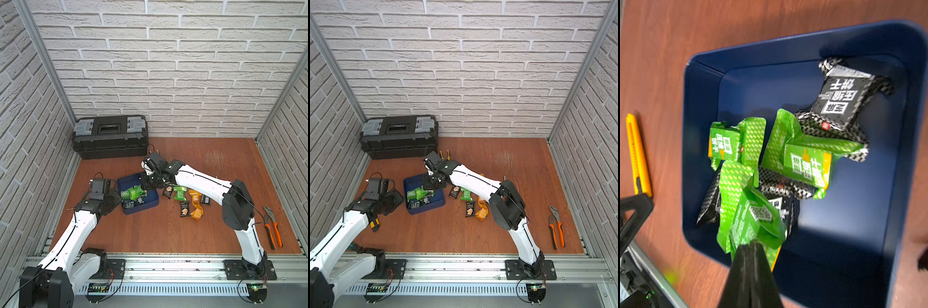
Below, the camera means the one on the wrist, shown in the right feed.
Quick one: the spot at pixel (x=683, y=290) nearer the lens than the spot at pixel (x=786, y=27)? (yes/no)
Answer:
no
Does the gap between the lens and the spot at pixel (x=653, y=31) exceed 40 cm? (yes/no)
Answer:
no
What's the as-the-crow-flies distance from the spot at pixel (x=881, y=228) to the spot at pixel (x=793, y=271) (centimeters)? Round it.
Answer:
roughly 8 cm
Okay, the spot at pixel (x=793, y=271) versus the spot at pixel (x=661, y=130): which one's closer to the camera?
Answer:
It looks like the spot at pixel (x=793, y=271) is nearer.
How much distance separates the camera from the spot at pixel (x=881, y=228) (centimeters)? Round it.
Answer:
Roughly 17 cm.
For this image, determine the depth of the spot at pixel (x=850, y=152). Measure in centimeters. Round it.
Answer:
I'd estimate 16 cm.
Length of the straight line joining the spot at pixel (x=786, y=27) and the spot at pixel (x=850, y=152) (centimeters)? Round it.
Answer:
It comes to 13 cm.
